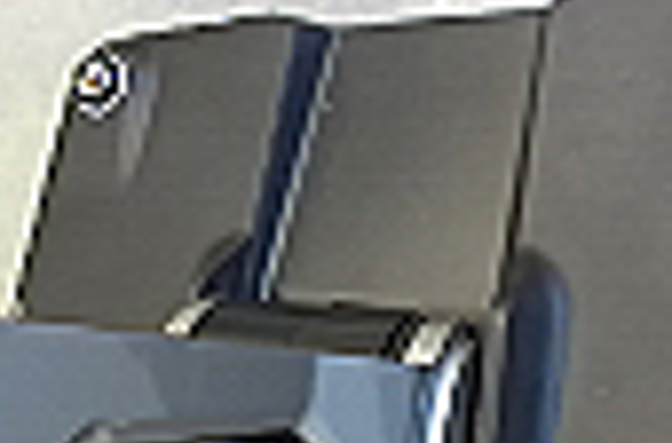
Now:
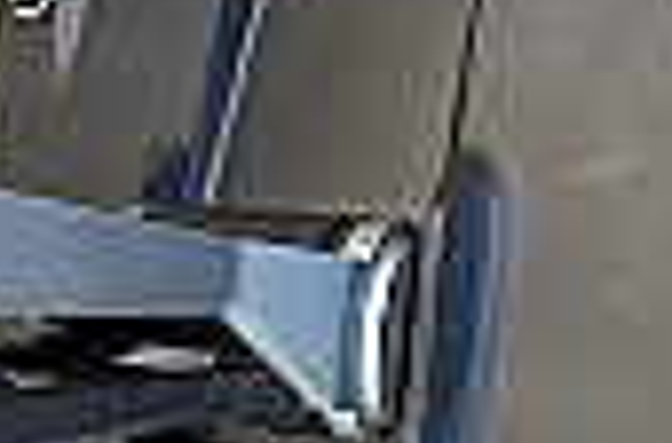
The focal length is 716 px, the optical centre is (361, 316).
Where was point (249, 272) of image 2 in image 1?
[320, 386]
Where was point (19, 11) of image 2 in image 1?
[88, 111]
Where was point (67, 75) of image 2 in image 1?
[131, 171]
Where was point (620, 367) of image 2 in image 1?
out of view
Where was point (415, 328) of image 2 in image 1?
[478, 430]
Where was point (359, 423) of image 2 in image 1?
out of view
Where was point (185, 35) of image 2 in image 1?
[248, 136]
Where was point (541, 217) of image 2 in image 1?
[604, 319]
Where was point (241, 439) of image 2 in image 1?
out of view
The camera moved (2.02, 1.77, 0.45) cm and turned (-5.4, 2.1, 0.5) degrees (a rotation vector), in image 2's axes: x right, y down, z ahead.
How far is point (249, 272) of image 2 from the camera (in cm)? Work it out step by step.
Same point in image 1: (320, 386)
Lens distortion: small
With the camera's turn undone = (320, 386) rotated by (5.4, -2.1, -0.5) degrees = (294, 319)
Disparity in y = 319 - 272 = 47 px
Pixels from centre = 319 - 316 = 3 px
Depth = (focal length * move down - pixels from centre * move ahead) / disparity = (716 * 1.77 - 3 * 0.45) / 47 = (1267.32 - 1.35) / 47 = 1265.97 / 47 = 26.9 cm
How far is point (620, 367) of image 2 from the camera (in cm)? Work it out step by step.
Same point in image 1: out of view, so can't triangulate
Depth by eye ≈ 36.7 cm
